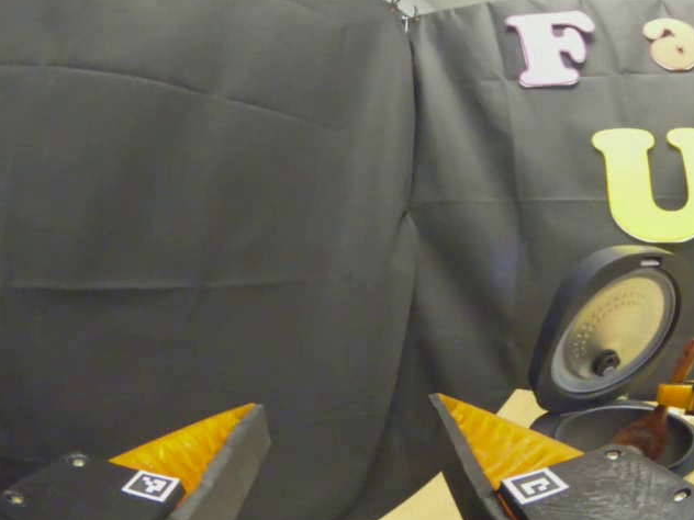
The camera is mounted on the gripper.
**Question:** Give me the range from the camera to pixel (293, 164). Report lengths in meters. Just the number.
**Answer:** 0.767

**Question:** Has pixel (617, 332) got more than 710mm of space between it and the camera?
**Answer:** no

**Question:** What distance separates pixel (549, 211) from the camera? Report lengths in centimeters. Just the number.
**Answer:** 82.1

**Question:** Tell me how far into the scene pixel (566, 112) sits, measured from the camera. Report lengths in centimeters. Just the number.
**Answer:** 77.8

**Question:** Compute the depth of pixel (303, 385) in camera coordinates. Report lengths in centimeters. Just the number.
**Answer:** 79.7

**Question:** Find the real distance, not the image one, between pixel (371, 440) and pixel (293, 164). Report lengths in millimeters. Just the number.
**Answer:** 933

